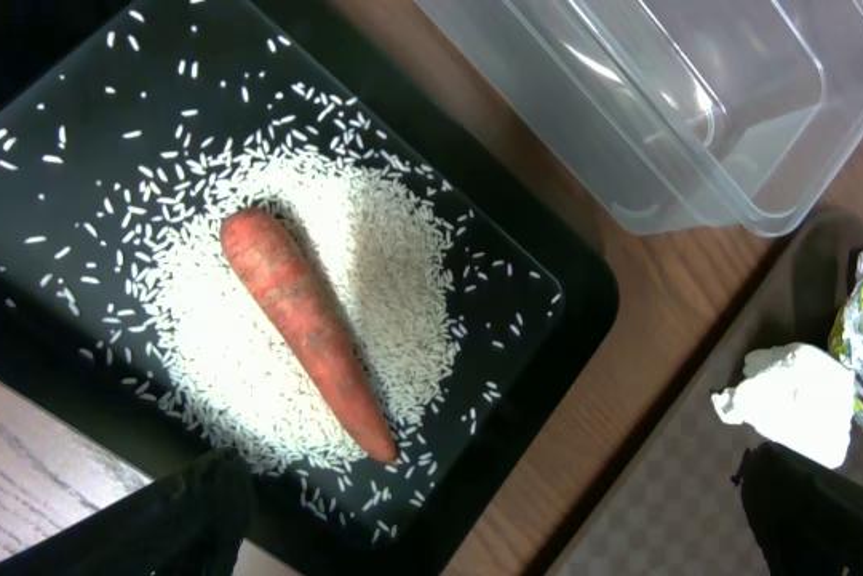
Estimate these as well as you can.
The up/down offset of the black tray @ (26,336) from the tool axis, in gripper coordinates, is 4 cm down.
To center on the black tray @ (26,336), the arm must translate left.
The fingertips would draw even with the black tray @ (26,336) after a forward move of 11 cm.
